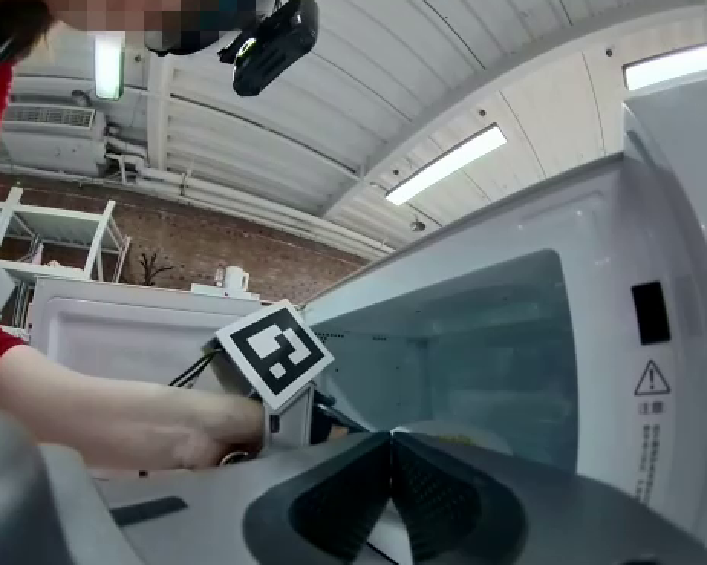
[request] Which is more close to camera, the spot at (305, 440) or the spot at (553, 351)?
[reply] spot at (305, 440)
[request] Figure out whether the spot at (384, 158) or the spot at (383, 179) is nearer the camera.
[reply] spot at (384, 158)
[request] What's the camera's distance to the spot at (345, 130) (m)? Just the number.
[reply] 1.7
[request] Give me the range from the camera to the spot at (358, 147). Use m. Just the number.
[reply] 1.9
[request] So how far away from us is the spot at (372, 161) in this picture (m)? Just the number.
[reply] 1.9
